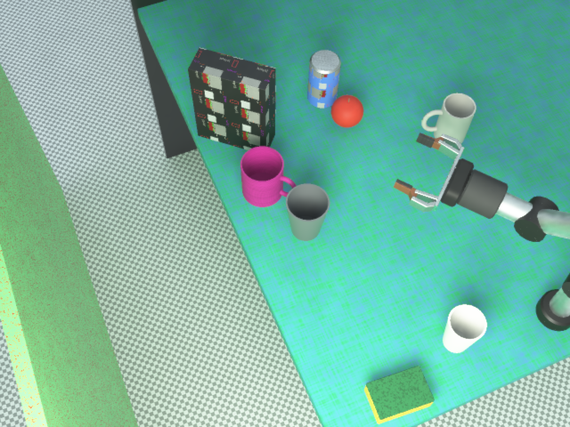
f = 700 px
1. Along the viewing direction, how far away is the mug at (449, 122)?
145 centimetres
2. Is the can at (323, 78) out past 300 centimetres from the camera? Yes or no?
No
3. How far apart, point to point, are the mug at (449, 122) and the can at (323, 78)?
28 centimetres
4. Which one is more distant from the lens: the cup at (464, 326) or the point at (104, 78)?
The point at (104, 78)
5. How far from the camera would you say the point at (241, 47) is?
165 centimetres
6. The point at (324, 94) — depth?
152 centimetres
